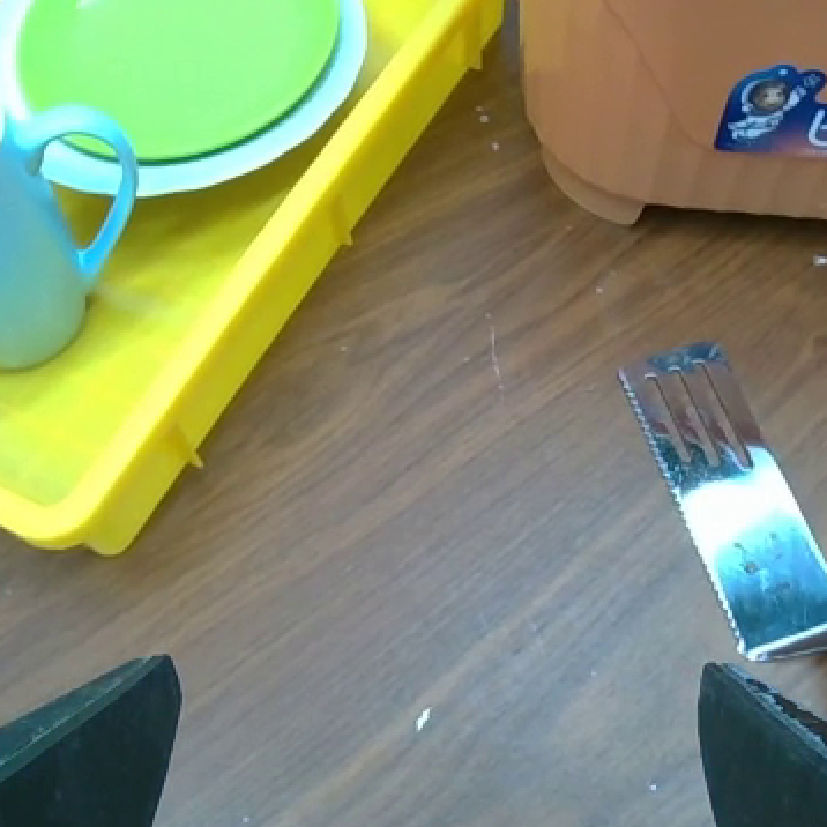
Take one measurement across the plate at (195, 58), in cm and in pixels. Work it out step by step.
Real span ~ 14.0 cm
Edge pixels: (17, 66), (324, 66)
Apparent span = 324 - 17 = 307 px
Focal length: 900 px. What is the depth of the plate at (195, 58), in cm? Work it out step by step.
Distance = focal length * real span / apparent span = 900 * 14.0 / 307 = 41.0 cm
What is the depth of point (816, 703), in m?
0.340
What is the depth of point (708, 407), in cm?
38.6
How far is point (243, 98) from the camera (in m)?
0.400
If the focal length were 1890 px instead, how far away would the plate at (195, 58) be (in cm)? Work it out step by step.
Distance = focal length * real span / apparent span = 1890 * 14.0 / 307 = 86.2 cm
